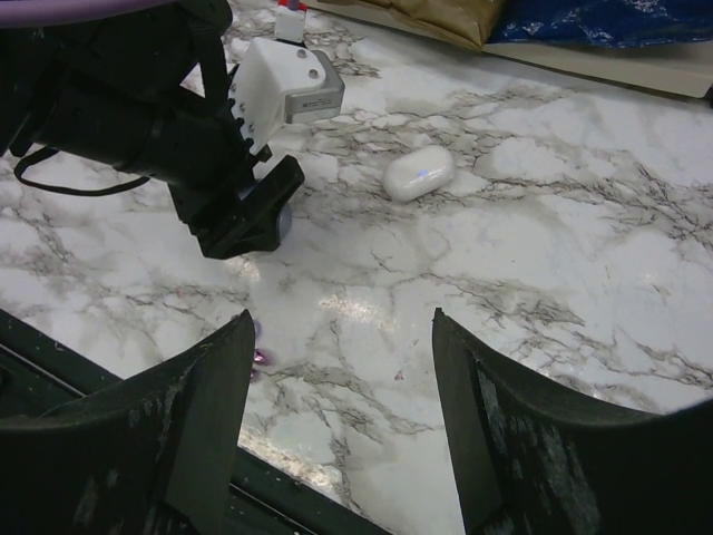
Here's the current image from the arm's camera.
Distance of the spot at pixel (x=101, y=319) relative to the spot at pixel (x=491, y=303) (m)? 0.363 m
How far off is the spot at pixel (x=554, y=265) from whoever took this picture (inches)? 14.4 in
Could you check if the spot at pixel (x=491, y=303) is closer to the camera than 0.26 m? Nope
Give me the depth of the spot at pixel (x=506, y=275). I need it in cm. 37.0 cm
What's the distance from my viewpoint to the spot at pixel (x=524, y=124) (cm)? 41.0 cm
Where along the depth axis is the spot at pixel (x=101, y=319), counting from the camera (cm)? 41.8 cm
